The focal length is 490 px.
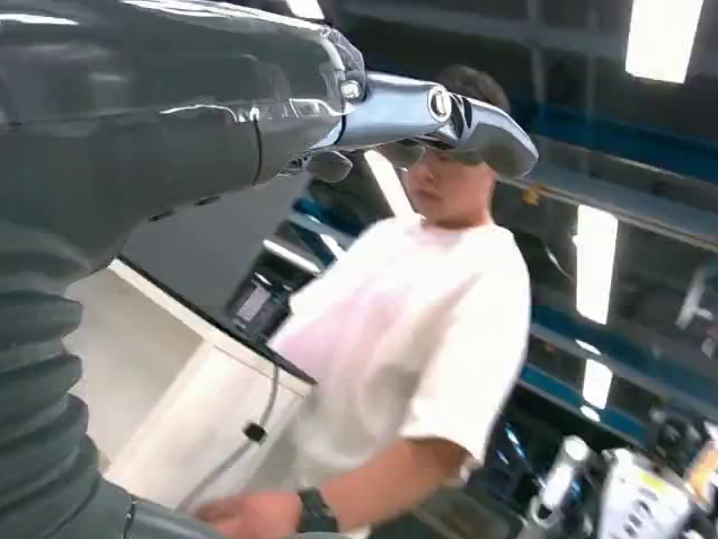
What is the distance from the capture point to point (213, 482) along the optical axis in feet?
2.027

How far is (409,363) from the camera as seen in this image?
743mm

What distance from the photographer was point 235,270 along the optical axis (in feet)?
2.023

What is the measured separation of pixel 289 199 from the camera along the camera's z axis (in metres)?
0.631

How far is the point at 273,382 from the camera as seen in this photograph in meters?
0.641

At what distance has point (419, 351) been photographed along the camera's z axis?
2.431 ft
